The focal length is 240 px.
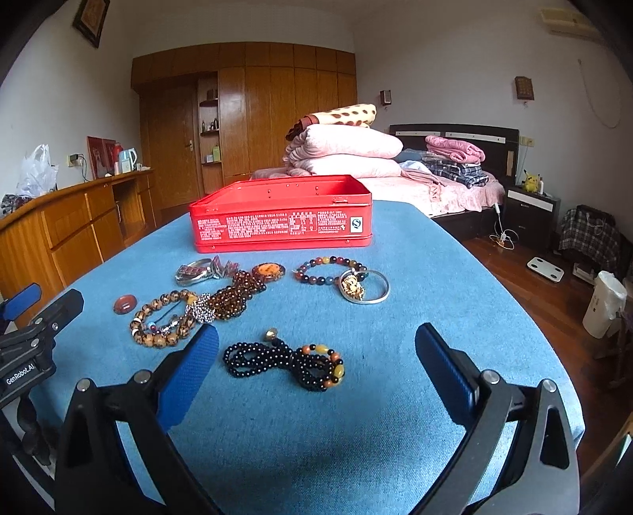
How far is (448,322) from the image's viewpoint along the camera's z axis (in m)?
0.17

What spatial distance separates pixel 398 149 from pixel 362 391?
5.044 feet

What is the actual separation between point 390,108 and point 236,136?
2239 millimetres

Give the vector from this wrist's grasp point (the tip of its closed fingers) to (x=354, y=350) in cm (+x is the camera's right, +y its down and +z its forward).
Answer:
(2.4, 2.3, 2.3)

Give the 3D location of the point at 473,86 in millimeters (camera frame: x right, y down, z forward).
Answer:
(1676, -1858, 1684)

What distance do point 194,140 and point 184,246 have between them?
3.78 m

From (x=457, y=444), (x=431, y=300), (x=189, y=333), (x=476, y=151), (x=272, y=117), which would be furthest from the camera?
(x=272, y=117)

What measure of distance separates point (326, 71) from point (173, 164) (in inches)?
113.47

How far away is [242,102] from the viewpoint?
281.3cm

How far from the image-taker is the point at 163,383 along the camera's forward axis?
0.203ft

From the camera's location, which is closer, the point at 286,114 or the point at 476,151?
the point at 476,151

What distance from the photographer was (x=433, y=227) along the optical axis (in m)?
0.38

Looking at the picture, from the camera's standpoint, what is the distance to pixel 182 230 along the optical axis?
42.2 cm

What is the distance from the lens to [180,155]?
315.0cm

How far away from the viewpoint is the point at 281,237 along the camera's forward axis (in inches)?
11.93

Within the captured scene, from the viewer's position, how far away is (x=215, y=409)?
0.11m

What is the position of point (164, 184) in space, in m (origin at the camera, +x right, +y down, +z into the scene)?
(-2.440, -1.210, 3.209)

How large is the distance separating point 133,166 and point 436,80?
334.1cm

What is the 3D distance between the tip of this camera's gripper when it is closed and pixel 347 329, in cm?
4.9

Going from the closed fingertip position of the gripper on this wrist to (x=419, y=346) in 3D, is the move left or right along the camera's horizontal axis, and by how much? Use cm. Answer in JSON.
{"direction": "right", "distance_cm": 4.7}

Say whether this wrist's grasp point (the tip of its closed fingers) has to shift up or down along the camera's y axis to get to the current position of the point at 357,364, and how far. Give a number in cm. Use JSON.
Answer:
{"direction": "down", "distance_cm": 2.8}

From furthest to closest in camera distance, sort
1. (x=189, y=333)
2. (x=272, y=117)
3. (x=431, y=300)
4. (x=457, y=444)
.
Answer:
(x=272, y=117), (x=431, y=300), (x=189, y=333), (x=457, y=444)

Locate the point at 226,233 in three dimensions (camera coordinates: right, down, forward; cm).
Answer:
(-11.8, -3.4, 30.1)

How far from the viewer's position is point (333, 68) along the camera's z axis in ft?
10.10

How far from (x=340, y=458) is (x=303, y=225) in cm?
25.2

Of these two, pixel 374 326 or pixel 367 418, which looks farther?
pixel 374 326

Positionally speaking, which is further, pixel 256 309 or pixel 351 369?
pixel 256 309
